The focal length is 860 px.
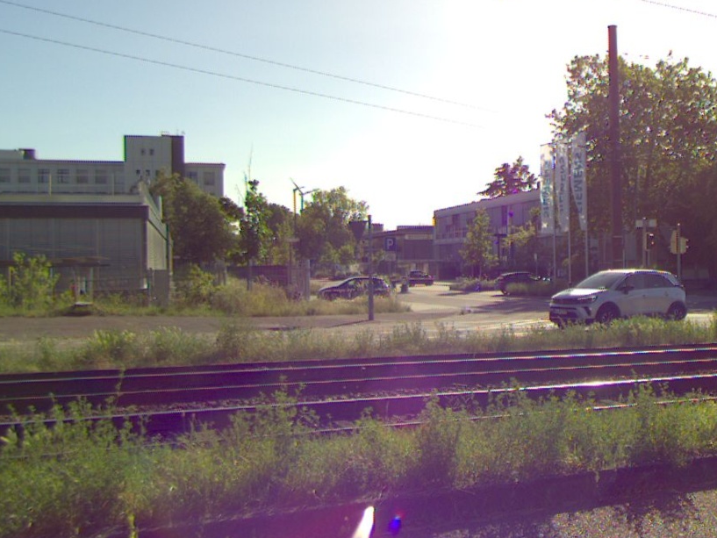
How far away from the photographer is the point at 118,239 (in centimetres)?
4615

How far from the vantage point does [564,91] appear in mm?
64391

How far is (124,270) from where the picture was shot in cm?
3824

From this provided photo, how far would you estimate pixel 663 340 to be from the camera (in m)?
15.5

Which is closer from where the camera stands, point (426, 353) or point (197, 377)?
point (197, 377)

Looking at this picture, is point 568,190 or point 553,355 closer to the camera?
point 553,355

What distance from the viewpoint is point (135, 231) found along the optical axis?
46.3 m

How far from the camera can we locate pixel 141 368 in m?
12.0

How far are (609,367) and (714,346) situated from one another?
3898mm

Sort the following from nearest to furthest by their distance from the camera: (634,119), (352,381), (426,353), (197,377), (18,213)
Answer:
(352,381), (197,377), (426,353), (18,213), (634,119)

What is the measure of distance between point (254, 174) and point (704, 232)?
91.0 feet

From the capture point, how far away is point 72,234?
150 feet

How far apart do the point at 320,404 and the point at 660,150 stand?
5331cm

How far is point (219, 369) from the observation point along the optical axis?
1159 centimetres

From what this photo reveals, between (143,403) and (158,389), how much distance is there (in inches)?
32.7

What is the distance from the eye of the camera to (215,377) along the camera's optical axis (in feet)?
37.7

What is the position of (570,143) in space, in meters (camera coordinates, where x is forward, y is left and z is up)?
(53.88, -13.54, 7.74)

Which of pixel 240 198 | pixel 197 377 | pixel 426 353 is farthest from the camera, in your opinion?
pixel 240 198

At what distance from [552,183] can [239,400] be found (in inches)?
1960

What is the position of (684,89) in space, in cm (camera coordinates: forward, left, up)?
(5977, -2359, 1249)

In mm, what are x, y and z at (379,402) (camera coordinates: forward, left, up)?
(9107, -241, -1335)

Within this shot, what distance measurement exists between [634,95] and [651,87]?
2.02m

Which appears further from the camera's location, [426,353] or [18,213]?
[18,213]
